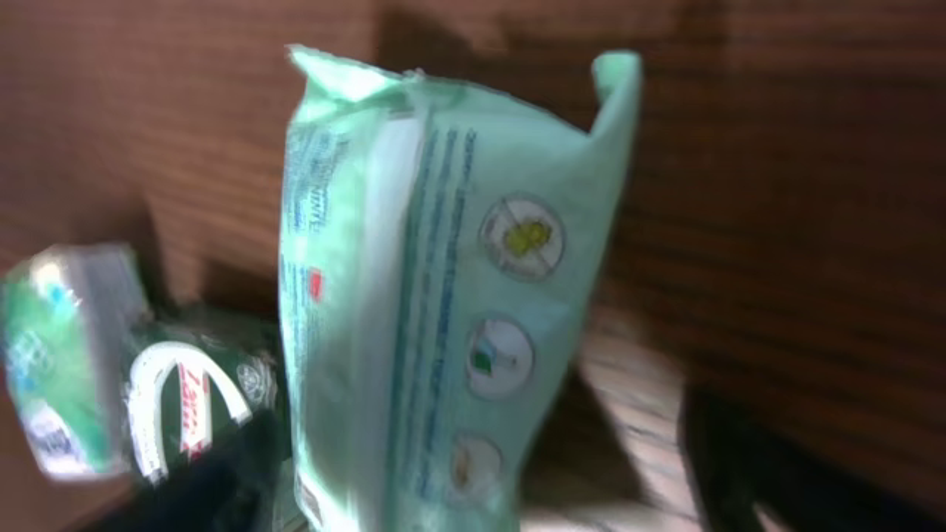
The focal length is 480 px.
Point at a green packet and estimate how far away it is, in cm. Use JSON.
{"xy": [74, 294], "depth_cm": 15.2}
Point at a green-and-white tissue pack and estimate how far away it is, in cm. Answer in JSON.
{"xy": [451, 192], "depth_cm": 7.3}
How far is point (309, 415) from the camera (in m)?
0.089
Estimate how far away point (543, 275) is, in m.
0.073
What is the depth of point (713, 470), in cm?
8.2
